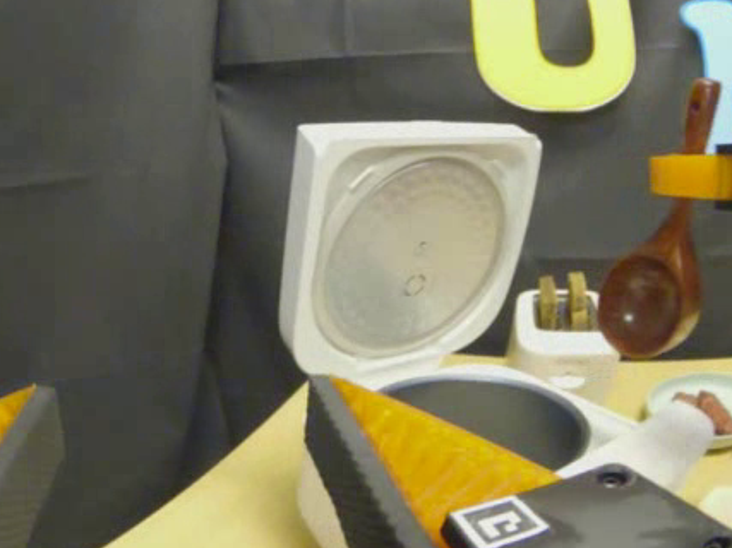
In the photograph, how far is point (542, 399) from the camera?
1.766 ft

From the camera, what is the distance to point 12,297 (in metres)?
0.715

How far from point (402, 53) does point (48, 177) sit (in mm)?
699

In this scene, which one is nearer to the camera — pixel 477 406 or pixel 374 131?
pixel 374 131

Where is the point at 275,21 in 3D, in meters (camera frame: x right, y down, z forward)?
(-0.167, -0.602, 1.032)

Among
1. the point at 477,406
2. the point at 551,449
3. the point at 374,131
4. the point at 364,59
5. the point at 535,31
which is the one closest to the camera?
the point at 374,131

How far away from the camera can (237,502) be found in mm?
558

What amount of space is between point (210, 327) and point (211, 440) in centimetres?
34.4

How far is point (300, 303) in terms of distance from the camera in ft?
1.569

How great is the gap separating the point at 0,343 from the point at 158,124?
1.824 ft

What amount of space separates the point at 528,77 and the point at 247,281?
0.744 meters

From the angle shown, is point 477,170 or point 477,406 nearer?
point 477,170

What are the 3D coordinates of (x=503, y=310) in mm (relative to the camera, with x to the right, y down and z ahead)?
(268, 88, 1039)

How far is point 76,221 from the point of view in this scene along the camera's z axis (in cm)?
80.9

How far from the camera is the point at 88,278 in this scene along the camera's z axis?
858 mm

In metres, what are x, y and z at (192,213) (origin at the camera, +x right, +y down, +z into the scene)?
(-0.361, -0.142, 1.094)

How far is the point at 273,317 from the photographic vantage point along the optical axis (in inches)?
46.91

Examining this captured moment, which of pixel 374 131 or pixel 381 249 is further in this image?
pixel 381 249

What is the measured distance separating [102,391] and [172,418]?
0.798 ft

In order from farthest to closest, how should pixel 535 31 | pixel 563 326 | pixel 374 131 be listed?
pixel 535 31 > pixel 563 326 > pixel 374 131

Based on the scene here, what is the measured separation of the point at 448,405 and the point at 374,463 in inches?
18.96

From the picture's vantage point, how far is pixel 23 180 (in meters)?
0.690

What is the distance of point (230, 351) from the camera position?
124.1 centimetres
